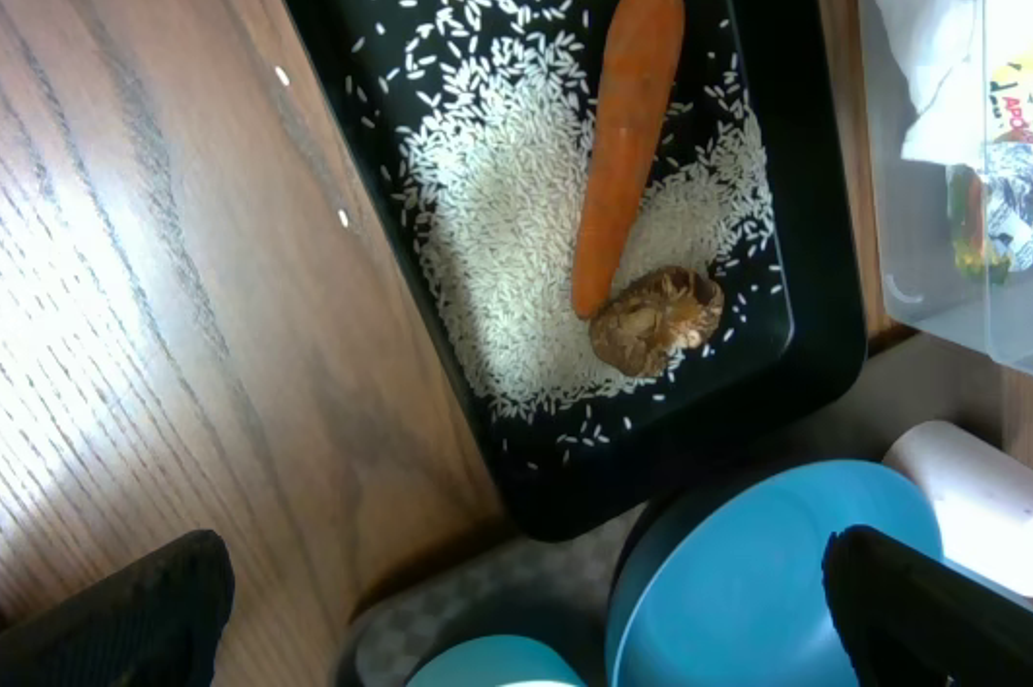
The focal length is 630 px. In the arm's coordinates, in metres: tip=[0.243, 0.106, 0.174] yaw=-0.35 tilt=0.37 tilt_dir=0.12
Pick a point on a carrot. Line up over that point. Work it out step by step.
Carrot: pixel (649, 18)
Spot straight below the gripper: (384, 298)
Gap right in the picture ≈ 0.100 m
Gap up in the picture ≈ 0.108 m
Picture right, in the arm's axes = (cos(yaw), sin(yaw)) = (cos(-0.35), sin(-0.35)) = (0.939, -0.343)
Picture up, in the arm's axes = (-sin(yaw), cos(yaw)) = (0.343, 0.939)
Move = gap right × picture right + gap up × picture up = 0.100 × (0.939, -0.343) + 0.108 × (0.343, 0.939) = (0.131, 0.067) m
Goal = tip + move = (0.243, 0.106) + (0.131, 0.067) = (0.374, 0.173) m
Length of the move = √(0.131² + 0.067²) = 0.147 m
Lined up to begin with (within 0.02 m)? 0.147 ≥ 0.02, so no
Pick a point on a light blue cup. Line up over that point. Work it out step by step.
Light blue cup: pixel (717, 610)
Spot straight below the gripper: (384, 298)
Gap right in the picture ≈ 0.182 m
Gap up in the picture ≈ -0.201 m
Picture right, in the arm's axes = (cos(yaw), sin(yaw)) = (cos(-0.35), sin(-0.35)) = (0.939, -0.343)
Picture up, in the arm's axes = (-sin(yaw), cos(yaw)) = (0.343, 0.939)
Move = gap right × picture right + gap up × picture up = 0.182 × (0.939, -0.343) + (-0.201) × (0.343, 0.939) = (0.102, -0.251) m
Goal = tip + move = (0.243, 0.106) + (0.102, -0.251) = (0.345, -0.145) m
Length of the move = √(0.102² + (-0.251)²) = 0.271 m
Lined up to begin with (within 0.02 m)? 0.271 ≥ 0.02, so no
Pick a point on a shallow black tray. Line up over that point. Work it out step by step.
Shallow black tray: pixel (783, 369)
Spot straight below the gripper: (384, 298)
Gap right in the picture ≈ 0.201 m
Gap up in the picture ≈ -0.048 m
Picture right, in the arm's axes = (cos(yaw), sin(yaw)) = (cos(-0.35), sin(-0.35)) = (0.939, -0.343)
Picture up, in the arm's axes = (-sin(yaw), cos(yaw)) = (0.343, 0.939)
Move = gap right × picture right + gap up × picture up = 0.201 × (0.939, -0.343) + (-0.048) × (0.343, 0.939) = (0.172, -0.114) m
Goal = tip + move = (0.243, 0.106) + (0.172, -0.114) = (0.415, -0.008) m
Length of the move = √(0.172² + (-0.114)²) = 0.206 m
Lined up to begin with (within 0.02 m)? 0.206 ≥ 0.02, so no
